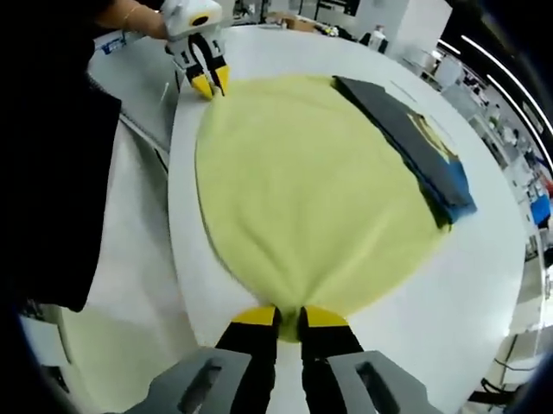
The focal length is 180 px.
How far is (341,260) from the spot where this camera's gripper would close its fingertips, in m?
0.041

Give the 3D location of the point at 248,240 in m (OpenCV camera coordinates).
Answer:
(-0.027, 0.013, 0.130)

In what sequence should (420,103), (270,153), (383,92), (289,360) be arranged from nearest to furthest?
(289,360), (270,153), (383,92), (420,103)

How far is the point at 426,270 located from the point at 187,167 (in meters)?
0.253

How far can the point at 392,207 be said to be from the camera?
0.519ft

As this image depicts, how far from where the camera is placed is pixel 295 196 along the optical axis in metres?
0.150

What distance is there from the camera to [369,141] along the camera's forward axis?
0.196m

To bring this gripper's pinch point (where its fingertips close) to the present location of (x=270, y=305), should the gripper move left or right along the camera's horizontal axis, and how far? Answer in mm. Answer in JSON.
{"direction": "left", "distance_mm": 22}

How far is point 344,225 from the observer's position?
0.143 meters

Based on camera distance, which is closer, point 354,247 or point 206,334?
point 206,334

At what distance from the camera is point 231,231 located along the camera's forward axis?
132 millimetres

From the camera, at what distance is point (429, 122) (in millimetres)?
284

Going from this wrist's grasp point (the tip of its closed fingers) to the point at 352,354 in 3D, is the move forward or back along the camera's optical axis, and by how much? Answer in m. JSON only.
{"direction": "back", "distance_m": 0.071}

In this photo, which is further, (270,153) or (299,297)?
(270,153)

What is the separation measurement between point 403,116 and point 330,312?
0.351 m

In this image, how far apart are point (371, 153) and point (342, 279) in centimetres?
14.8

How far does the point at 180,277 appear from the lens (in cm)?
11.4

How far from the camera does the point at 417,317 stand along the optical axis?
116 millimetres

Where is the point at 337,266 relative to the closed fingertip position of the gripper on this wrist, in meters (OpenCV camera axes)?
(0.026, -0.023, 0.002)

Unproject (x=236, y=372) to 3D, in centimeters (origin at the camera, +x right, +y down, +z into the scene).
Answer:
(-1.8, 5.3, 4.7)

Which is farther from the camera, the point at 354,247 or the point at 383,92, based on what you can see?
the point at 383,92

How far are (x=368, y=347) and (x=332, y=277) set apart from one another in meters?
0.066

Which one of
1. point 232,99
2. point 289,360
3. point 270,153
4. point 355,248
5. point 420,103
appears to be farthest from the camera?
point 420,103

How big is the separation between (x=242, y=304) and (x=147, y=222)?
12.9cm

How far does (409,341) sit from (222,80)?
0.383 metres

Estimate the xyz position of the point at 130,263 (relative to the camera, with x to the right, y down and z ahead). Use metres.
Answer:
(-0.141, 0.037, 0.119)

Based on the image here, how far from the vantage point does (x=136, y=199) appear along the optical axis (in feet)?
0.449
